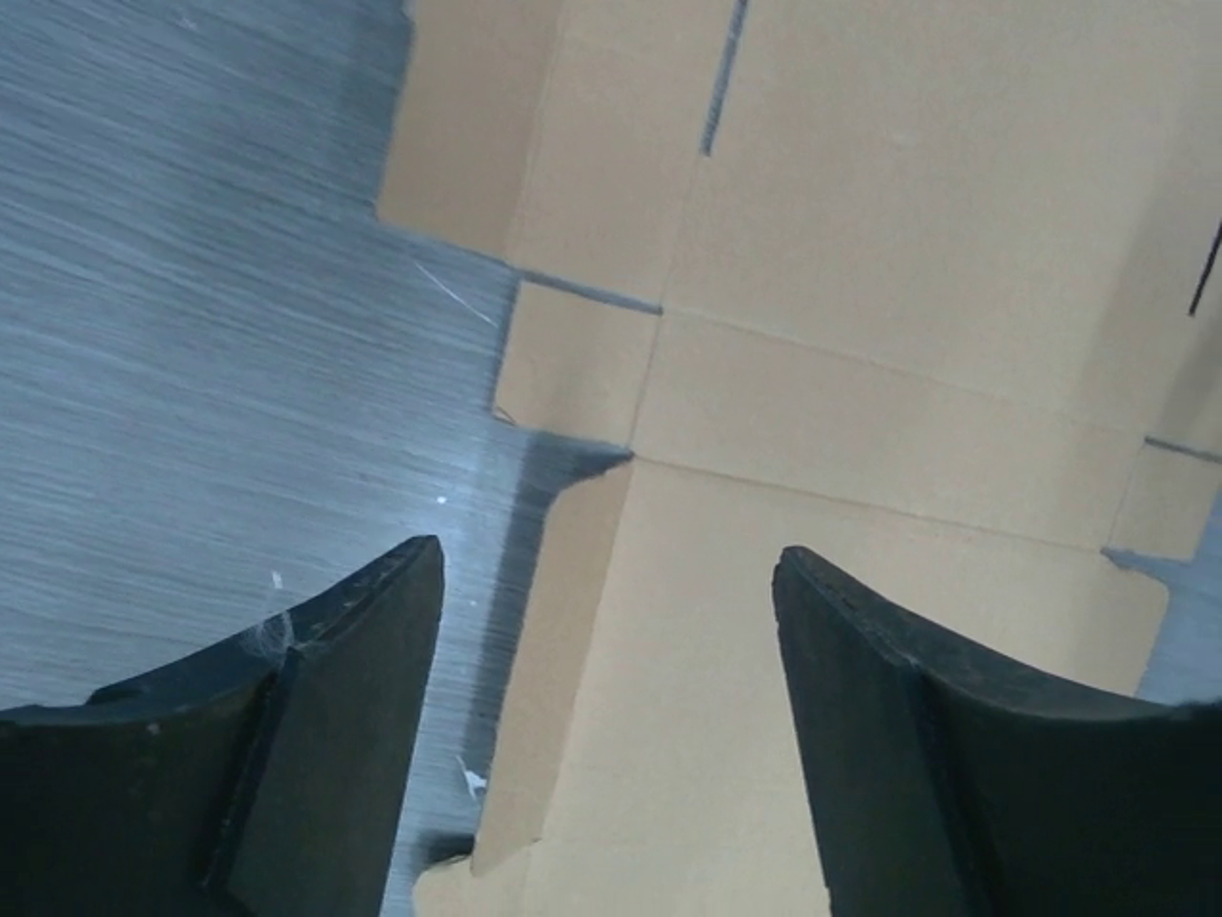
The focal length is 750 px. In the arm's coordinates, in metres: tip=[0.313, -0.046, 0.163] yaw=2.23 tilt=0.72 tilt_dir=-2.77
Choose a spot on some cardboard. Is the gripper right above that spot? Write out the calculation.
Cardboard: at (927, 363)
Going straight down, the gripper lands at: (511, 429)
Error right in the picture ~ 0.183 m
Error up in the picture ~ 0.025 m
Picture right, in the arm's axes = (cos(yaw), sin(yaw)) = (cos(2.23), sin(2.23)) = (-0.612, 0.790)
Picture up, in the arm's axes = (-sin(yaw), cos(yaw)) = (-0.790, -0.612)
Move = error right * picture right + error up * picture up = 0.183 * (-0.612, 0.790) + 0.025 * (-0.790, -0.612) = (-0.132, 0.129) m
Target = tip + move = (0.313, -0.046) + (-0.132, 0.129) = (0.181, 0.083) m
Distance to move = sqrt((-0.132)**2 + 0.129**2) = 0.185 m
Lined up (within 0.02 m)? 0.185 >= 0.02, so no
